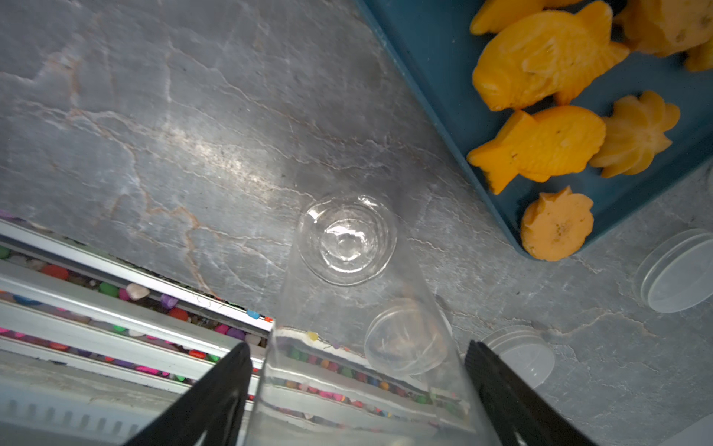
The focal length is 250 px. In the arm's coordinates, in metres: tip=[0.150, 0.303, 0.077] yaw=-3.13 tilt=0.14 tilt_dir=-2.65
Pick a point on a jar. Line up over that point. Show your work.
Jar: at (348, 238)
Where the gripper would land: (347, 259)
Offset right in the picture ≈ 0.000 m
Offset up in the picture ≈ 0.013 m
Picture right, in the arm's axes = (cos(yaw), sin(yaw)) = (cos(-3.13), sin(-3.13)) = (-1.000, -0.012)
Picture up, in the arm's axes = (-sin(yaw), cos(yaw)) = (0.012, -1.000)
Move = offset right · picture right + offset up · picture up = 0.000 · (-1.000, -0.012) + 0.013 · (0.012, -1.000) = (0.000, -0.013) m
Target = tip + move = (0.150, 0.303) + (0.000, -0.013) = (0.150, 0.290) m
Length of the move = √(0.000² + (-0.013)²) = 0.013 m
Lined up to begin with (within 0.02 m)? 0.013 < 0.02, so yes
